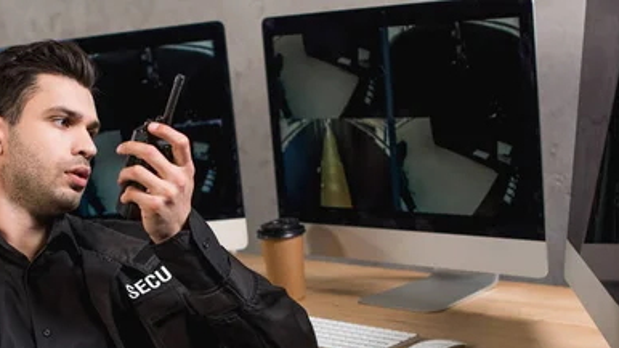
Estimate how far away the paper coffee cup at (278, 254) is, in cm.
248.2
